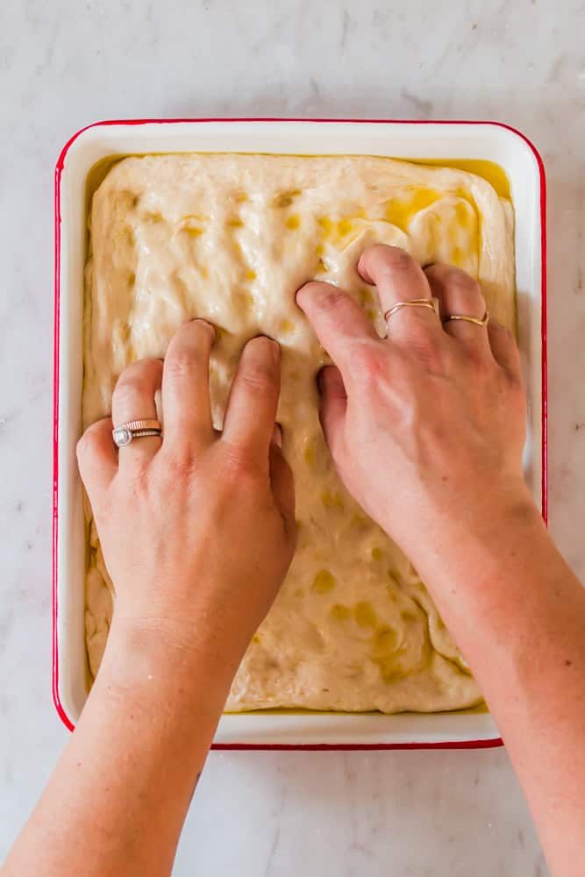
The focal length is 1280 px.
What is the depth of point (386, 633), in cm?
60.9
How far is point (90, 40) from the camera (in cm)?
66.7
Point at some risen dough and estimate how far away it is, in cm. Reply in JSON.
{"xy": [246, 295], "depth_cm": 59.7}
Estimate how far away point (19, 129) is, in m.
0.666
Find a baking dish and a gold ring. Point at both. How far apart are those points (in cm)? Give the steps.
Baking dish: pixel (70, 381), depth ≈ 59.5 cm
Gold ring: pixel (414, 304), depth ≈ 56.0 cm
Difference in the image plane ≈ 16.0 cm
Depth difference = 59.5 − 56.0 = 3.5 cm
Straight-line distance = √(difference in the image plane² + depth difference²) = √(16.0² + 3.5²) = 16.4 cm
